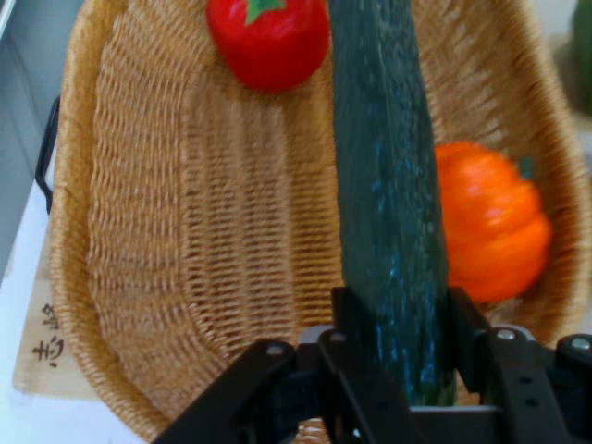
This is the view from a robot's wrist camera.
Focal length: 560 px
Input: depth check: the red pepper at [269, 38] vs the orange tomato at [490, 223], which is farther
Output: red pepper
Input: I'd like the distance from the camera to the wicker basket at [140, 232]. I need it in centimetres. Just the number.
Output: 32.9
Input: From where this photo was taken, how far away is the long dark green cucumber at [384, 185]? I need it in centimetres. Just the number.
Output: 16.2
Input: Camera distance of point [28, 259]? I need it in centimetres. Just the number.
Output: 36.0
